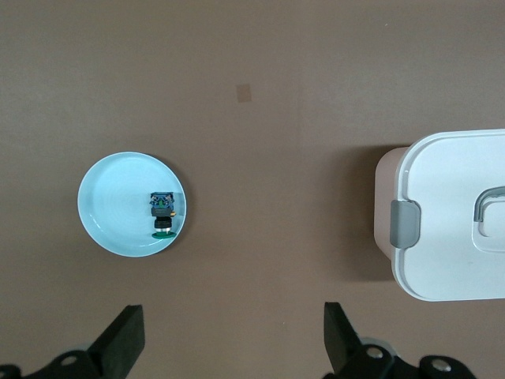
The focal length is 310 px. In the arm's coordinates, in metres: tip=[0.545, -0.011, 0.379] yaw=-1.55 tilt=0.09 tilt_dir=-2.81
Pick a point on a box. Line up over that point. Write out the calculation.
Box: at (453, 214)
Where the gripper would land: (243, 190)
Error right in the picture ≈ 0.279 m
Error up in the picture ≈ -0.014 m
Picture right, in the arm's axes = (cos(yaw), sin(yaw)) = (cos(-1.55), sin(-1.55)) = (0.021, -1.000)
Picture up, in the arm's axes = (-sin(yaw), cos(yaw)) = (1.000, 0.021)
Move = error right · picture right + error up · picture up = 0.279 · (0.021, -1.000) + (-0.014) · (1.000, 0.021) = (-0.008, -0.279) m
New position = tip + move = (0.545, -0.011) + (-0.008, -0.279) = (0.537, -0.290) m
Distance to move = √((-0.008)² + (-0.279)²) = 0.279 m
Lined up already (within 0.02 m)? 0.279 ≥ 0.02, so no
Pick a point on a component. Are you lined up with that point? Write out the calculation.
Component: at (162, 214)
Where the gripper would land: (243, 190)
Error right in the picture ≈ -0.136 m
Error up in the picture ≈ -0.032 m
Picture right, in the arm's axes = (cos(yaw), sin(yaw)) = (cos(-1.55), sin(-1.55)) = (0.021, -1.000)
Picture up, in the arm's axes = (-sin(yaw), cos(yaw)) = (1.000, 0.021)
Move = error right · picture right + error up · picture up = -0.136 · (0.021, -1.000) + (-0.032) · (1.000, 0.021) = (-0.035, 0.135) m
New position = tip + move = (0.545, -0.011) + (-0.035, 0.135) = (0.510, 0.124) m
Distance to move = √((-0.035)² + 0.135²) = 0.139 m
Lined up (within 0.02 m)? 0.139 ≥ 0.02, so no
